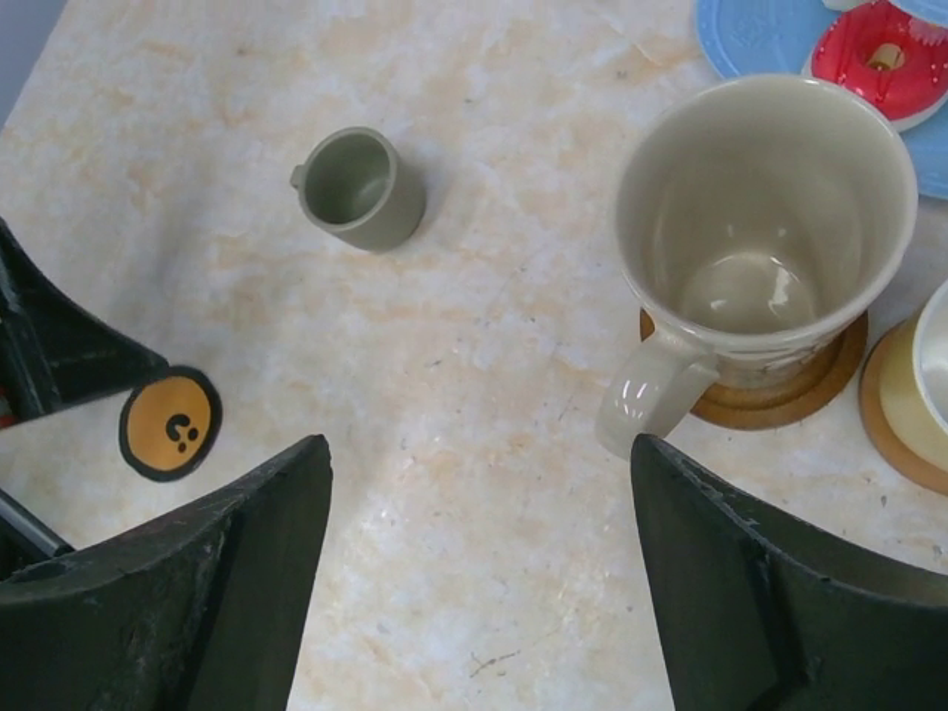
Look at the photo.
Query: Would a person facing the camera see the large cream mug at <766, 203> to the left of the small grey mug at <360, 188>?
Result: Yes.
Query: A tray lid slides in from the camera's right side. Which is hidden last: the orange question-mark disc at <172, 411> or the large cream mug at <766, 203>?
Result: The orange question-mark disc.
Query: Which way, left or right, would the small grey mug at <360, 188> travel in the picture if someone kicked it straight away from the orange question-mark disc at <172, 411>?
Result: Right.
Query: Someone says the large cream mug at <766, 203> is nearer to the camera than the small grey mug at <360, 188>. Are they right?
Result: Yes.
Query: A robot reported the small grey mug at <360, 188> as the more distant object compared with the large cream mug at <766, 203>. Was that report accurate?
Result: Yes.
